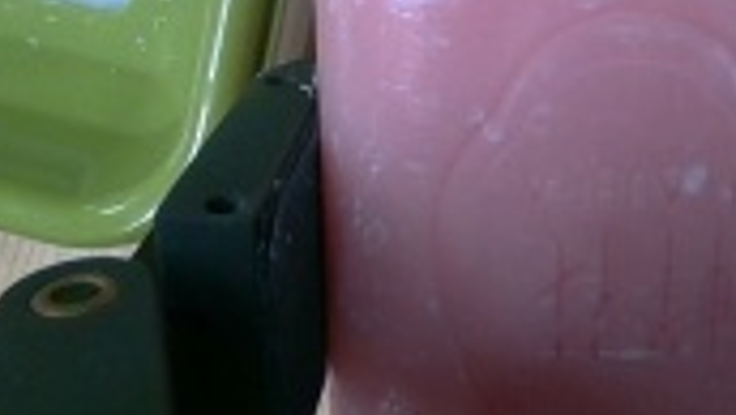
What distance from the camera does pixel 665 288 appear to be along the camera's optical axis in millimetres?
71

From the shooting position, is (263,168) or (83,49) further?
(83,49)

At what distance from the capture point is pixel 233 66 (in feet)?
0.38

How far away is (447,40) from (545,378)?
2.8 cm

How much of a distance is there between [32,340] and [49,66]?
82mm

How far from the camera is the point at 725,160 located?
0.222 ft

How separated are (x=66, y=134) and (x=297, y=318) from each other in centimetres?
7.1

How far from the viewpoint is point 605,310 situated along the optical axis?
2.86 inches

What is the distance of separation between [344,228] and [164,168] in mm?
48

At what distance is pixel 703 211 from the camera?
6.9 cm

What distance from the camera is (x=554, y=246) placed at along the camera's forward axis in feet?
0.24

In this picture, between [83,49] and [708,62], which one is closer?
[708,62]

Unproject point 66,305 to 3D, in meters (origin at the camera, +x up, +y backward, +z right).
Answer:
(-0.007, -0.074, -0.022)

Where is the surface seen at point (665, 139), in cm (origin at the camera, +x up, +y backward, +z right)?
(0.5, -6.8, 2.3)

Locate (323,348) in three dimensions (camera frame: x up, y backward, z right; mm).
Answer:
(-12, -83, -3)

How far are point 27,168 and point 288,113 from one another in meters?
0.06

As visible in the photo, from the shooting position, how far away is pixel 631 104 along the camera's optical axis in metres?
0.07

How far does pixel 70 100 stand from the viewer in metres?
0.14

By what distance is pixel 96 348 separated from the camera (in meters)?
0.07
